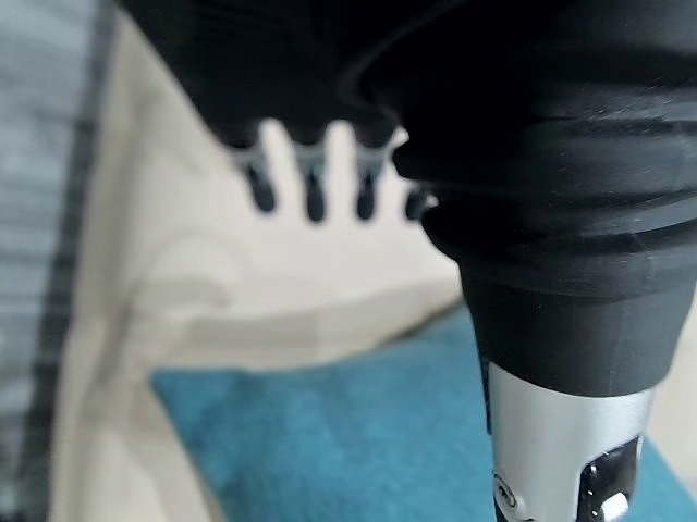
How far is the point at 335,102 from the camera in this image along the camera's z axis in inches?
3.56

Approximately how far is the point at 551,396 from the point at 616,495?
0.096ft

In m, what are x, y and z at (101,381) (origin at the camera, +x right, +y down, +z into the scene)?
(-0.193, 0.076, 0.259)

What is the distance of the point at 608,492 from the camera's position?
7.4 centimetres

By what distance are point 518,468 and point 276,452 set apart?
0.477 ft

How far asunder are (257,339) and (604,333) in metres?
0.257

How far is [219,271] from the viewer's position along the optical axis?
279 mm

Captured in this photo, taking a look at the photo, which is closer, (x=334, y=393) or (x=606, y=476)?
(x=606, y=476)

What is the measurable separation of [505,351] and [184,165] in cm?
29.4

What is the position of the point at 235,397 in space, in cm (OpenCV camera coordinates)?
(-7.4, 7.2, 21.0)

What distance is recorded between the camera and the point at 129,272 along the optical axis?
0.886ft

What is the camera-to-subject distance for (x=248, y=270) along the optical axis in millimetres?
289

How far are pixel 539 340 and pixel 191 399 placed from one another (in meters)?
0.207

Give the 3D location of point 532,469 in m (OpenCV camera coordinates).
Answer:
(0.041, 0.044, 0.079)

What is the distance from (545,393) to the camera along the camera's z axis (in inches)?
2.82

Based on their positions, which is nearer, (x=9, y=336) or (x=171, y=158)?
(x=171, y=158)

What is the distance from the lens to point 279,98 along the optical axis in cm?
8.8

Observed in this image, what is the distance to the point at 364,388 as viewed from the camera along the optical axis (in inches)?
8.77

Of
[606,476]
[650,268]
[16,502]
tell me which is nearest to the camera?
[650,268]

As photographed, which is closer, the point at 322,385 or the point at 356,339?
the point at 322,385

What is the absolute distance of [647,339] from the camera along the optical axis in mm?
62

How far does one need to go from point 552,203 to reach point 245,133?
9.0cm

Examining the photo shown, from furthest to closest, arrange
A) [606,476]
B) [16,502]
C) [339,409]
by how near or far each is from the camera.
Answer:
[16,502], [339,409], [606,476]
